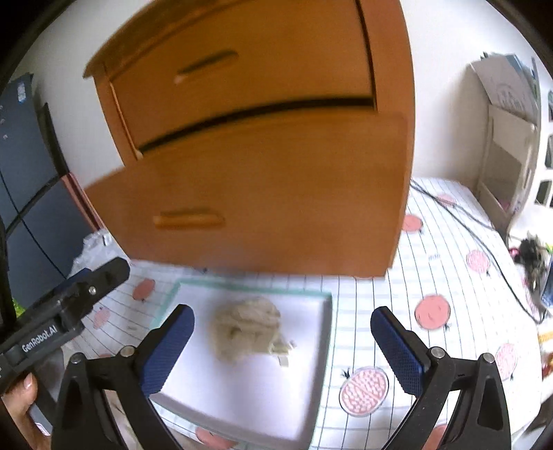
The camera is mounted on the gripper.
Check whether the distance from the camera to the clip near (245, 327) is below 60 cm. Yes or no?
yes
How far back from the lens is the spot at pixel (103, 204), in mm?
218 mm
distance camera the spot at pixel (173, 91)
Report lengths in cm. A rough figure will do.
21 cm
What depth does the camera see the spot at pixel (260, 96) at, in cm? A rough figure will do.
21 cm
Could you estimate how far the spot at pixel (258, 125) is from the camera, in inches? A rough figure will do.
5 in
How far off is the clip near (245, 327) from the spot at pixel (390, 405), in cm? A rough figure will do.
23 cm
